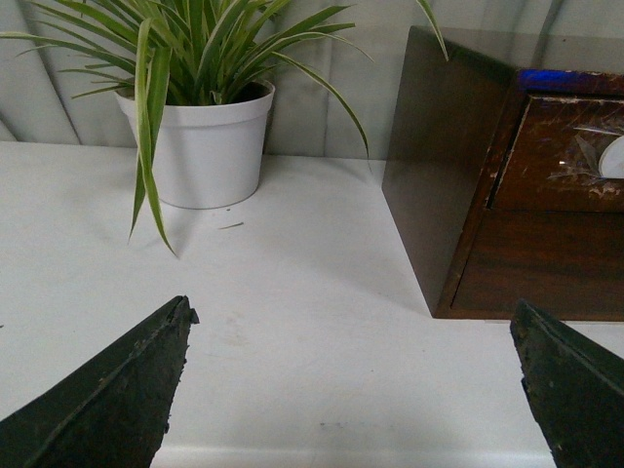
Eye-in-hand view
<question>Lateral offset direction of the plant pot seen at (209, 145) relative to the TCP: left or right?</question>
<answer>My answer: left.</answer>
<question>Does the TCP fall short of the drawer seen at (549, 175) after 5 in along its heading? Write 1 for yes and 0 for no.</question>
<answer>1</answer>
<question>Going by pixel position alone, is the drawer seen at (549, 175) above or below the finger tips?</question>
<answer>In the picture, the drawer seen at (549, 175) is above the finger tips.</answer>
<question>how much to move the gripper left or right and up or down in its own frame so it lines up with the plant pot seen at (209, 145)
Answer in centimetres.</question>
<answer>You'd move 12.1 cm left and 5.6 cm down.</answer>
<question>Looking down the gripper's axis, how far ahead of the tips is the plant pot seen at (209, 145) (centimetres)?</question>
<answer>Close to 33.7 cm.</answer>
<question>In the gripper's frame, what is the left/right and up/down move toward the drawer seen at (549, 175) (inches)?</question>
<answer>Shift 5.9 in right and 1.0 in down.</answer>
